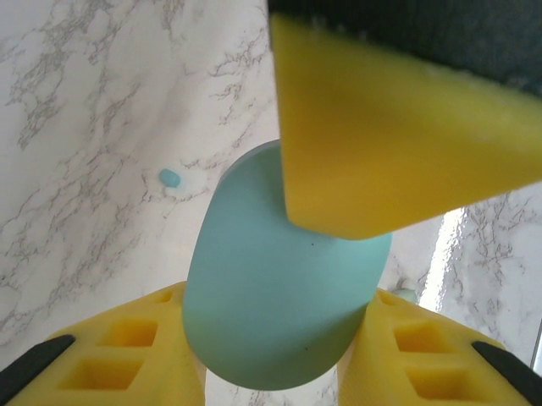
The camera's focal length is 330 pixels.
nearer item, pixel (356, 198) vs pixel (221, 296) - pixel (356, 198)
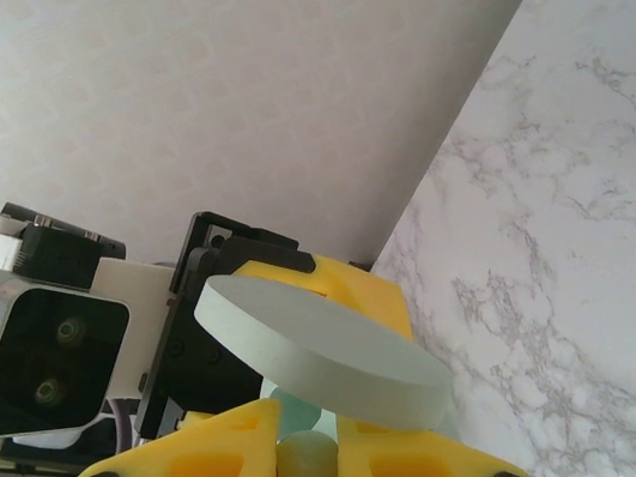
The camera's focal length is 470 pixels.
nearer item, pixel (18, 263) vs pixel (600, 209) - pixel (18, 263)
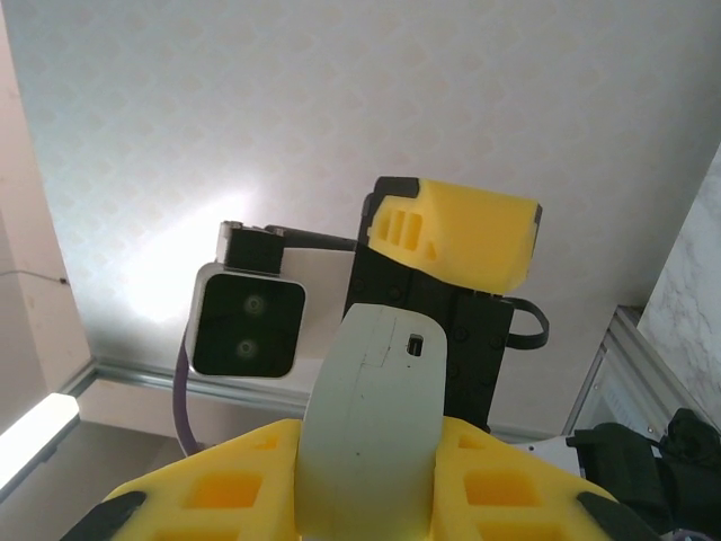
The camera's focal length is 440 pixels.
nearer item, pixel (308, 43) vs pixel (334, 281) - pixel (334, 281)
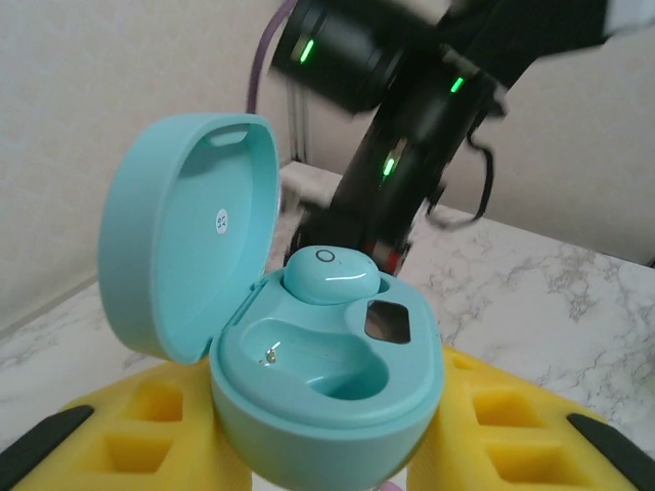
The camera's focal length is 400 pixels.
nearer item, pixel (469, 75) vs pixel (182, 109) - pixel (469, 75)
